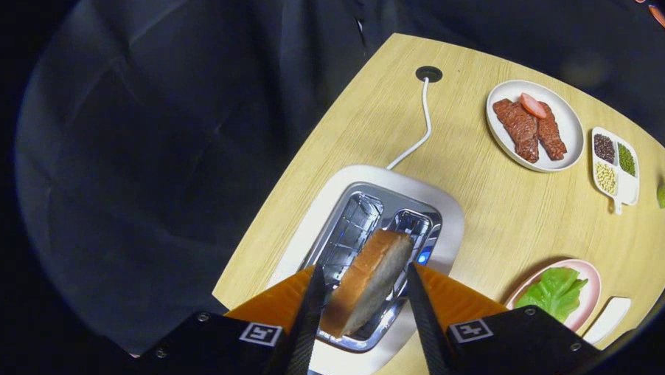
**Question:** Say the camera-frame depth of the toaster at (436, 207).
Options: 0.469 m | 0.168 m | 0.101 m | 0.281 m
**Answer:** 0.168 m

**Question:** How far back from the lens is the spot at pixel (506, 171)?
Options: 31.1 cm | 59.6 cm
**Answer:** 31.1 cm

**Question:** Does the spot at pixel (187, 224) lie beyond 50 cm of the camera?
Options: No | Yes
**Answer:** Yes

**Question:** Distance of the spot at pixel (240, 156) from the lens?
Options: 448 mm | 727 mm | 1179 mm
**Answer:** 727 mm

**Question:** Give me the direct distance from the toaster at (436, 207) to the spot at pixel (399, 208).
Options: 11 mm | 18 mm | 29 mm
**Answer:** 29 mm

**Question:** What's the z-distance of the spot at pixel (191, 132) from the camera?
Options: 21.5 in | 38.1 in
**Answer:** 21.5 in

